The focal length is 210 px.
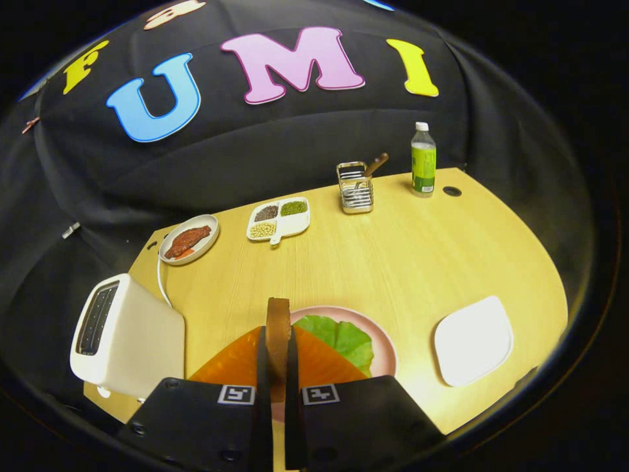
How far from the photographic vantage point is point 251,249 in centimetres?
46.3

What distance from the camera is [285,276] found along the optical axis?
38.1cm

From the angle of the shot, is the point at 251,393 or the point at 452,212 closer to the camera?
the point at 251,393

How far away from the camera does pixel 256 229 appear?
0.50 meters

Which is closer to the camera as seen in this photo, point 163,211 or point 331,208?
point 331,208

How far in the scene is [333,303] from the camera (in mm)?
319

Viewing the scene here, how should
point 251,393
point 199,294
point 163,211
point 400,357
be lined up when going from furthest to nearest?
point 163,211, point 199,294, point 400,357, point 251,393

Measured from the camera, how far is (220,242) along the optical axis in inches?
20.13

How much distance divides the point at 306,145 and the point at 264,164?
14.3 centimetres

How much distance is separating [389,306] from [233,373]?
0.27 metres

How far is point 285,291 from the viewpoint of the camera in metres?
0.35

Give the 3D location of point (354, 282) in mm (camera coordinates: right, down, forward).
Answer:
(68, 88, 346)

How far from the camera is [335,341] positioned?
23.6 cm

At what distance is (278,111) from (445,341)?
2.259 feet

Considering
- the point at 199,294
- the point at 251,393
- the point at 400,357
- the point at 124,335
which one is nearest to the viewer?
the point at 251,393

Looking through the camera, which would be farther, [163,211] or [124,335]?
[163,211]

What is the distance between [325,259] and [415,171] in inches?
13.44

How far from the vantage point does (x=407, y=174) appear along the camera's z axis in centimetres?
62.4

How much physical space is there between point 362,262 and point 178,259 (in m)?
0.45

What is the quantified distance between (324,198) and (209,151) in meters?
0.38

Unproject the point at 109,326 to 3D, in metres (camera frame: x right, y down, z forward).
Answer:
(-0.236, 0.122, 0.141)

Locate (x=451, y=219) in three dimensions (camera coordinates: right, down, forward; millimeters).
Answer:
(316, -47, 420)

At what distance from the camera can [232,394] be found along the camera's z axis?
54 mm
